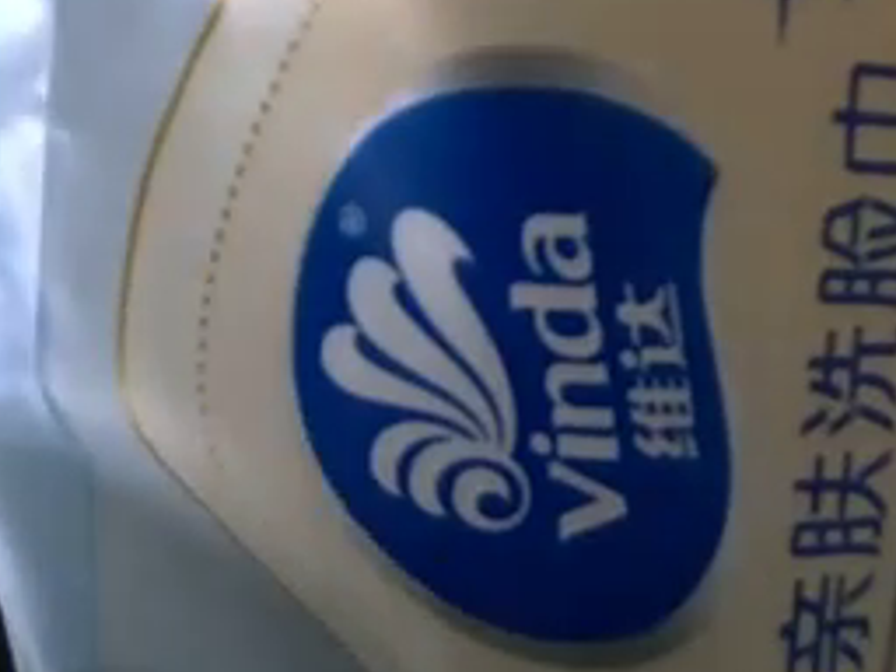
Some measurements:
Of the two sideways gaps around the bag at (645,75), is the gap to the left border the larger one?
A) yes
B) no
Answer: A
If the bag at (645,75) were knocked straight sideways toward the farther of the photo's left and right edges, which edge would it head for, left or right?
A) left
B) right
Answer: A
